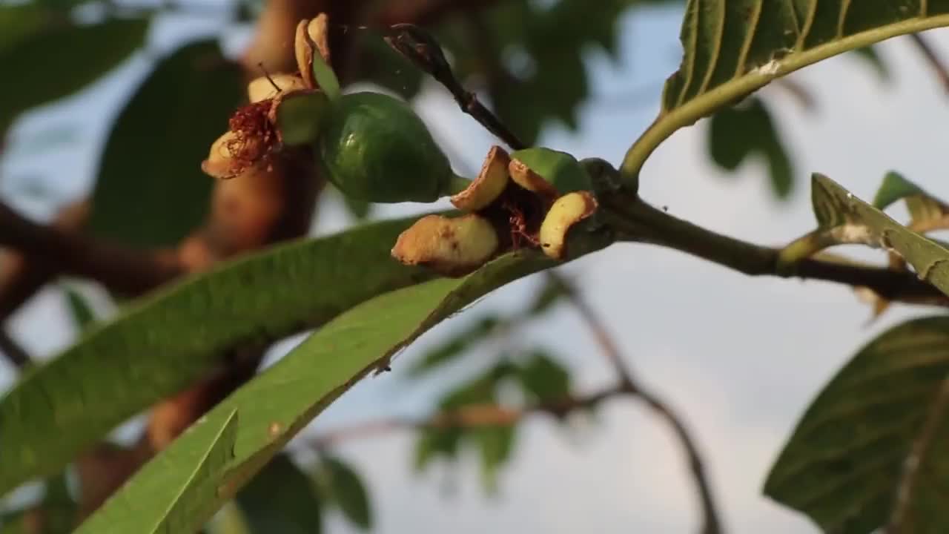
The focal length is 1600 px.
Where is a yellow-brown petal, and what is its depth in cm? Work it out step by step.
Pixel: (447, 244)
Opposite edges: (393, 247), (497, 240)
Size in the image = sqrt((497 - 393)^2 + (247 - 240)^2) = 104 px
True size ≈ 1.3 cm
Depth = focal length * true size / size in the image = 1600 * 1.3 / 104 = 20.0 cm
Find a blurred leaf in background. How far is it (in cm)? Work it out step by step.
Pixel: (164, 148)
Opposite edges: (122, 242), (213, 42)
Size in the image = sqrt((213 - 122)^2 + (242 - 42)^2) = 220 px
True size ≈ 6.0 cm
Depth = focal length * true size / size in the image = 1600 * 6.0 / 220 = 43.6 cm
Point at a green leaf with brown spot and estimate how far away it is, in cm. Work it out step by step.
Pixel: (316, 377)
Opposite edges: (84, 529), (532, 252)
Size in the image = sqrt((532 - 84)^2 + (529 - 252)^2) = 527 px
True size ≈ 7.1 cm
Depth = focal length * true size / size in the image = 1600 * 7.1 / 527 = 21.6 cm
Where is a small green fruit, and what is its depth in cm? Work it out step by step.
Pixel: (382, 151)
Opposite edges: (325, 117), (448, 189)
Size in the image = sqrt((448 - 325)^2 + (189 - 117)^2) = 143 px
True size ≈ 1.8 cm
Depth = focal length * true size / size in the image = 1600 * 1.8 / 143 = 20.1 cm
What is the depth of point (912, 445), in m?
0.30
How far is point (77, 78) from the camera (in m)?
0.44
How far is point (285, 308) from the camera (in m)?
0.26
